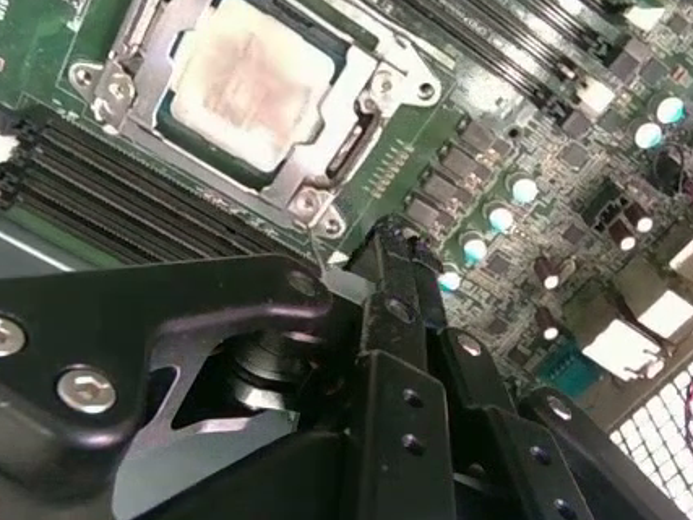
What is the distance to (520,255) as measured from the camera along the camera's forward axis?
23.2 cm

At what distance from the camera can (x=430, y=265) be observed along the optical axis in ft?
0.495

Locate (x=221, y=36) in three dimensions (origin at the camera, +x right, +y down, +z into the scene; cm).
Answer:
(-3.7, -6.6, 19.4)

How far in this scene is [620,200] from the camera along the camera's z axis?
0.213m

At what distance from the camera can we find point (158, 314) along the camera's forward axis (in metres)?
0.085

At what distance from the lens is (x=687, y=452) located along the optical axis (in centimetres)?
19.0

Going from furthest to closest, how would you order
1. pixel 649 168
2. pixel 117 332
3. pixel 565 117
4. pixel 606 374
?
pixel 606 374 > pixel 649 168 > pixel 565 117 > pixel 117 332

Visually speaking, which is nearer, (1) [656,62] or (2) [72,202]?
(1) [656,62]

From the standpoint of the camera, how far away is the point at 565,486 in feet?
0.282

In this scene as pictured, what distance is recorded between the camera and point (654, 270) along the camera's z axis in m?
0.217

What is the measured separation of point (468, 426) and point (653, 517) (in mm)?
30

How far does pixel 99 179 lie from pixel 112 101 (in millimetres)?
29

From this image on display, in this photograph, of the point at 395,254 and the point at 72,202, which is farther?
the point at 72,202

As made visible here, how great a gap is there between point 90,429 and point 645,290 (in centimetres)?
19.7

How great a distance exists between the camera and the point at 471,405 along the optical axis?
10.2 cm

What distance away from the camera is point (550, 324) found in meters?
0.233

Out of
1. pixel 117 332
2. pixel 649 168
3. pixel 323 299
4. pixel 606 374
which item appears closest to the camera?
pixel 117 332

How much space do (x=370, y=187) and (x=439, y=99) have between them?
3.7 cm

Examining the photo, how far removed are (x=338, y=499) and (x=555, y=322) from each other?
0.178 meters

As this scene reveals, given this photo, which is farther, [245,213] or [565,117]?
[245,213]

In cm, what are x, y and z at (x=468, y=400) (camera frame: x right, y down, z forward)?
(2.0, 2.3, 10.4)

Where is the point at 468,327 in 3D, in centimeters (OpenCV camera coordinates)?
(4.7, 2.6, 24.6)

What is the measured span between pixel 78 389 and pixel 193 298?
0.026 meters
